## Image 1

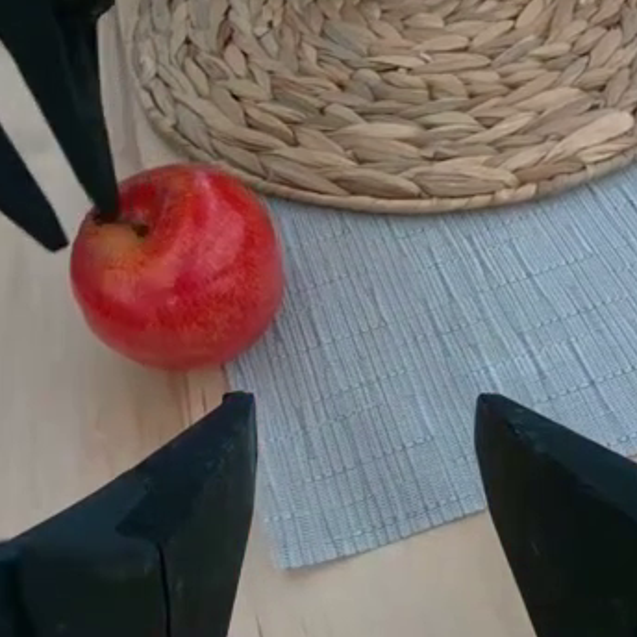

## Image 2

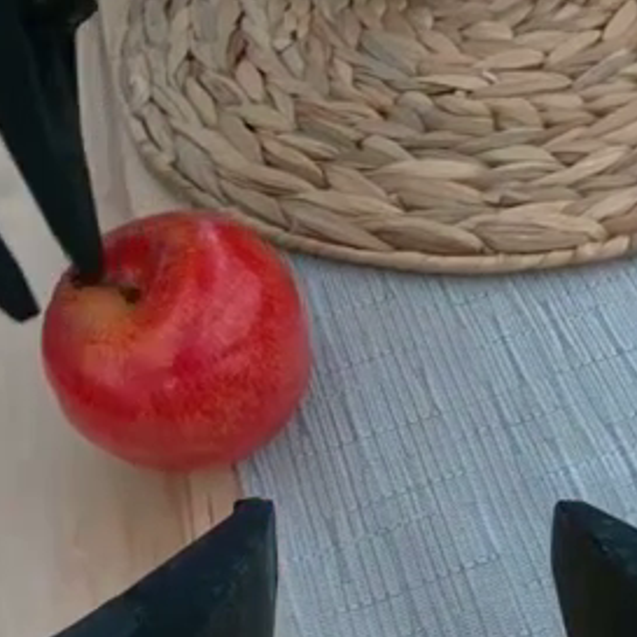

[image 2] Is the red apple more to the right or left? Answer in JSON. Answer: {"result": "left"}
